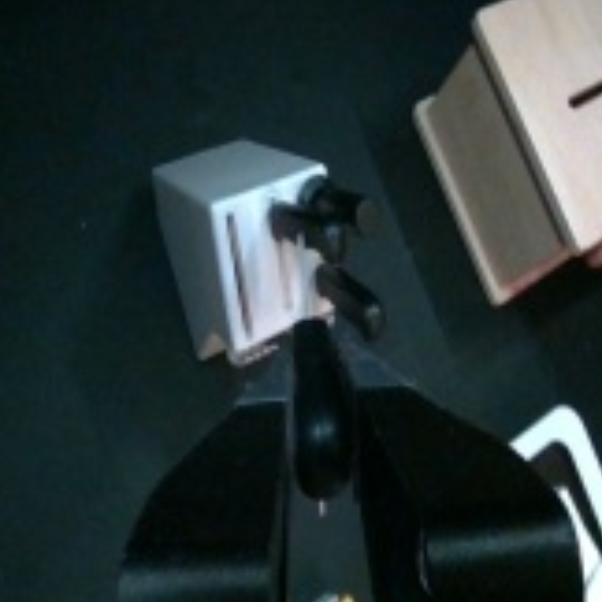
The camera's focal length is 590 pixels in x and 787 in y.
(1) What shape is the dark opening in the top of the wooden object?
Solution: A long, narrow slot
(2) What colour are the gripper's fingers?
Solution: Black
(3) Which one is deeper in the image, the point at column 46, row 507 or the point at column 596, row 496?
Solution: the point at column 596, row 496
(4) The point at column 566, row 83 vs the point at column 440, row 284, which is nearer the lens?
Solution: the point at column 566, row 83
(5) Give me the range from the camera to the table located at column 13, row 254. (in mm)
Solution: about 405 millimetres
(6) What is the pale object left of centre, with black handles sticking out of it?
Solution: It is a knife block.
